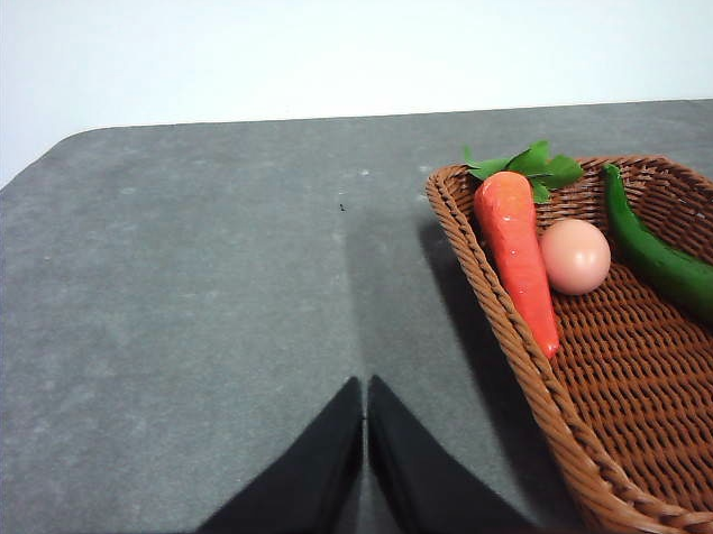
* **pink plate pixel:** Not visible.
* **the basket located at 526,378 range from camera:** 20.4 centimeters.
